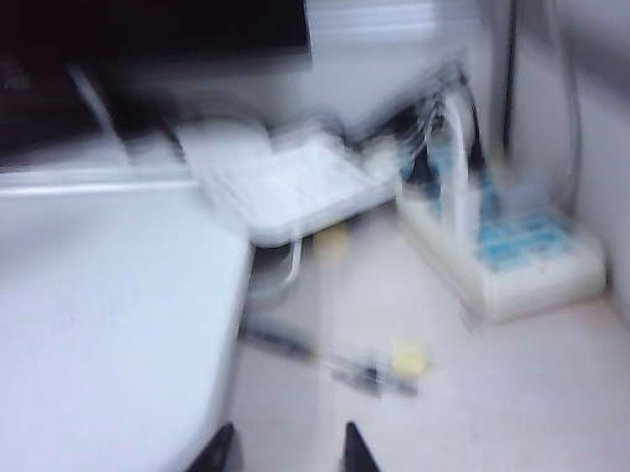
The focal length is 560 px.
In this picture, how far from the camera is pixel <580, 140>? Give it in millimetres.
449 mm
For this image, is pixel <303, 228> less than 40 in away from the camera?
yes
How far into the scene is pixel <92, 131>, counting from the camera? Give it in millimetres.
613 mm
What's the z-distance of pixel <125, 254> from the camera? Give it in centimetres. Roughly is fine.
41 cm
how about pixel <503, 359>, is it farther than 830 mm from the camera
no
